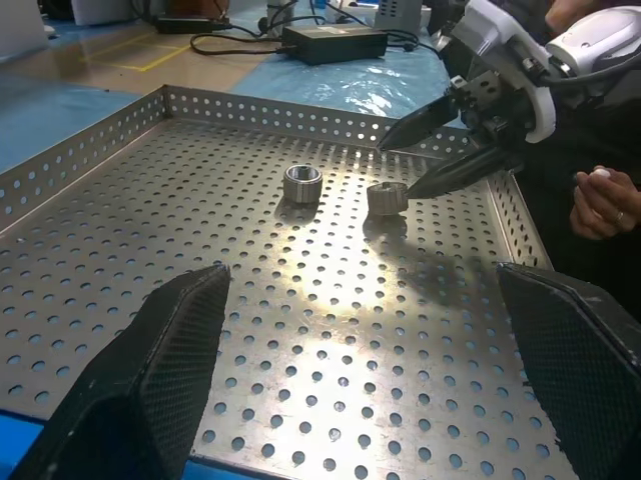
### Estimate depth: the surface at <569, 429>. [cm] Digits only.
7.2

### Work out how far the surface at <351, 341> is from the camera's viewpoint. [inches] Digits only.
9.6

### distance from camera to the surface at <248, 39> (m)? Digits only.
0.866

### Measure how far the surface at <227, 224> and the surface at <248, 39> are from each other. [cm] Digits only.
69.3

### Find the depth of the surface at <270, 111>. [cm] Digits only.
48.3

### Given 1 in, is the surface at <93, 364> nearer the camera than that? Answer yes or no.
No

